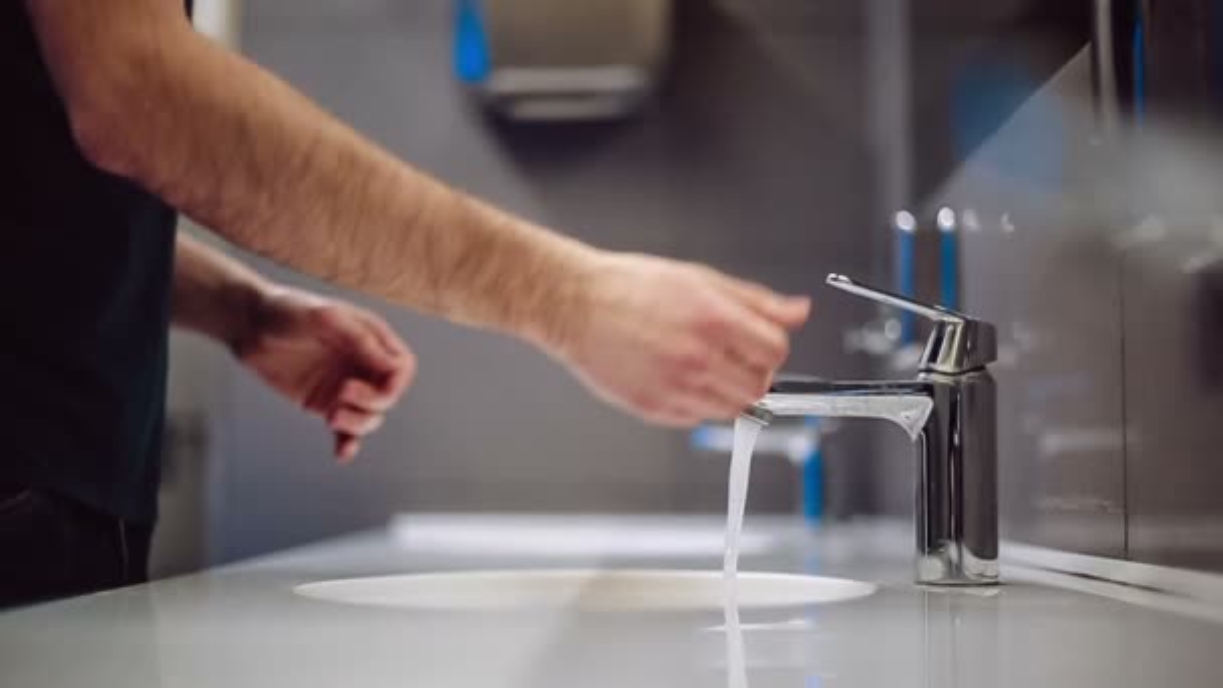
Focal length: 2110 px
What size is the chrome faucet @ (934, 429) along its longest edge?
184 millimeters
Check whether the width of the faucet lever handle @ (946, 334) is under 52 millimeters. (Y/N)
Y
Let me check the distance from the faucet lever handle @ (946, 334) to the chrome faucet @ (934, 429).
51 millimeters
